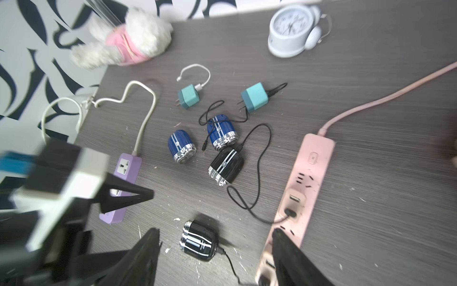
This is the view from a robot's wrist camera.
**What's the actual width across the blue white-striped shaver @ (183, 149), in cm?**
Approx. 5.3 cm.

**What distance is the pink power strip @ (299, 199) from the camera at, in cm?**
Approx. 25.0 cm.

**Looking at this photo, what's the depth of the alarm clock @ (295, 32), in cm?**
Approx. 31.8 cm.

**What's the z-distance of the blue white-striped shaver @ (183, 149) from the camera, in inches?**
Approx. 14.0 in.

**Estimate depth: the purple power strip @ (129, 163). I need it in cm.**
Approx. 40.9 cm.

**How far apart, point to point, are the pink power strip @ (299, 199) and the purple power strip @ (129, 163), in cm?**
Approx. 39.1 cm.

